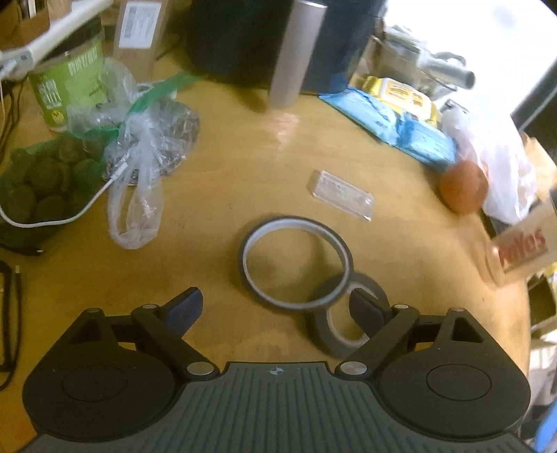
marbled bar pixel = Marbled bar not visible
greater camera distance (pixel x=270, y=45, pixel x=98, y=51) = Pixel x=270, y=45
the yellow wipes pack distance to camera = 36.3 cm
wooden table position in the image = x=243, y=181
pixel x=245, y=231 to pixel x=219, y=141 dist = 11.0 cm
